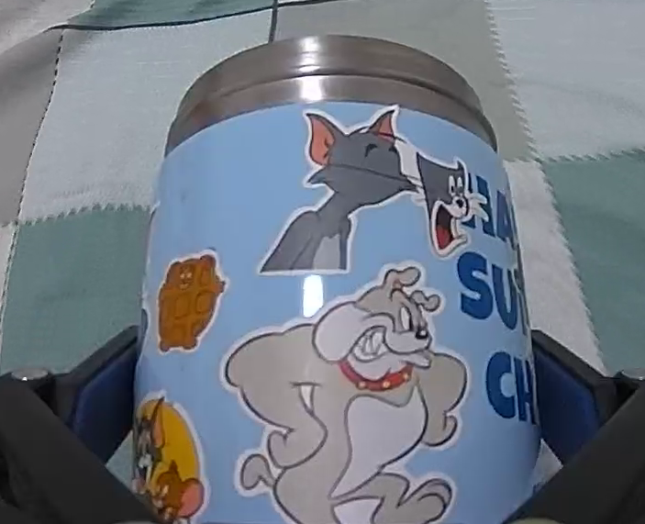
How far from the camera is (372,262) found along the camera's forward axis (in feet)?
0.363

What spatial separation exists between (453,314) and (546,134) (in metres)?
0.161

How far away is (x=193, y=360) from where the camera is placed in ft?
0.371

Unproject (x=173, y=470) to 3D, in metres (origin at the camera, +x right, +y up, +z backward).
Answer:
(-0.025, -0.035, -0.110)

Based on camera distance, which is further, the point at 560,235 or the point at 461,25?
the point at 461,25

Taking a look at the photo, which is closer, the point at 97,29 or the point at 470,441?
the point at 470,441

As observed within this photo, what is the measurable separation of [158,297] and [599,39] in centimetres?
23.1

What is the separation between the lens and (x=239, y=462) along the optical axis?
105mm

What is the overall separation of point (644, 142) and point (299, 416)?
0.648 ft

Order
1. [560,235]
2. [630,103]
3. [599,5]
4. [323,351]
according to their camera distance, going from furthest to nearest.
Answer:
[599,5] > [630,103] > [560,235] > [323,351]

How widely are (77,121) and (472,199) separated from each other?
0.665 feet

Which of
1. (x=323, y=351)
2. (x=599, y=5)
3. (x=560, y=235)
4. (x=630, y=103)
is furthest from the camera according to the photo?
(x=599, y=5)

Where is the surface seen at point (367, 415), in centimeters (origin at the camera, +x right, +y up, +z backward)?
(0.7, -2.4, -10.4)

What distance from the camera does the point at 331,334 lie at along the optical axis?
0.107 meters

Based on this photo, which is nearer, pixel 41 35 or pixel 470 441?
pixel 470 441

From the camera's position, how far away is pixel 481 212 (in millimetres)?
123

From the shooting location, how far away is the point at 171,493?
10.9 centimetres

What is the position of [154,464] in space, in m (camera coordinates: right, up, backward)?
(-0.029, -0.036, -0.114)

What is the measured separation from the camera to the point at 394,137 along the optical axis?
120mm

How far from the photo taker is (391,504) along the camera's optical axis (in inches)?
3.96

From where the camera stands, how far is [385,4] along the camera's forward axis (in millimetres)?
290

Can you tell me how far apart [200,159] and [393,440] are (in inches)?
2.42
